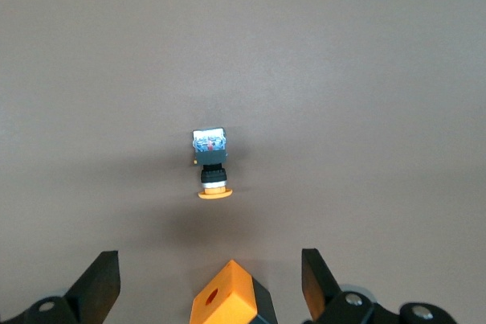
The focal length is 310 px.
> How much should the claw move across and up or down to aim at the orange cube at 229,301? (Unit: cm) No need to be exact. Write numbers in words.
one centimetre to the right, eleven centimetres down
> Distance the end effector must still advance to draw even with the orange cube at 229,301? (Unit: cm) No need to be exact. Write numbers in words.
thirteen centimetres
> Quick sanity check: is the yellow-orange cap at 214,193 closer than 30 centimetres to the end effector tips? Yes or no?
yes
